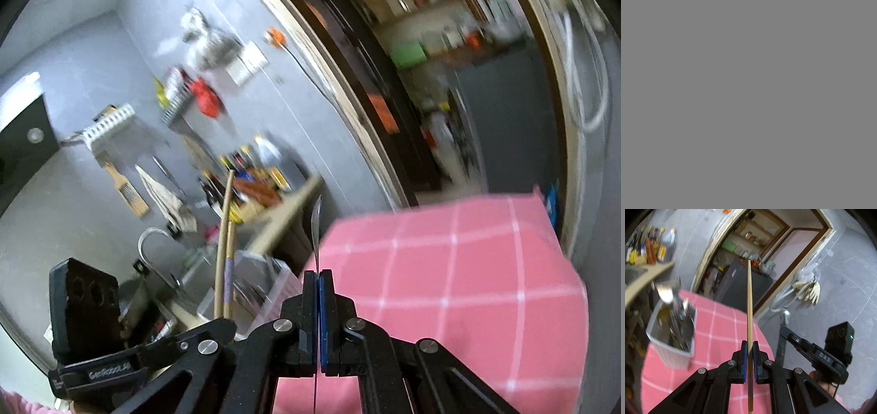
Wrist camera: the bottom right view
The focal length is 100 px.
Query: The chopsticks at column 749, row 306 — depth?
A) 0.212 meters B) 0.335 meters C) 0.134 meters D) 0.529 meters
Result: C
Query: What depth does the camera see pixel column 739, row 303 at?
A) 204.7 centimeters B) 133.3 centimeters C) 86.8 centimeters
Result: B
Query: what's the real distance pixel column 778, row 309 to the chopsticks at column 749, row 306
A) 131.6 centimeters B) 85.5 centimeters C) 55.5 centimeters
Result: B
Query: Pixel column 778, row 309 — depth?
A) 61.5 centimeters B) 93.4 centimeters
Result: B
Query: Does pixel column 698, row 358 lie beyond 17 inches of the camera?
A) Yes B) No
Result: B
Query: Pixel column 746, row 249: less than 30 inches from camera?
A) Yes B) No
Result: B
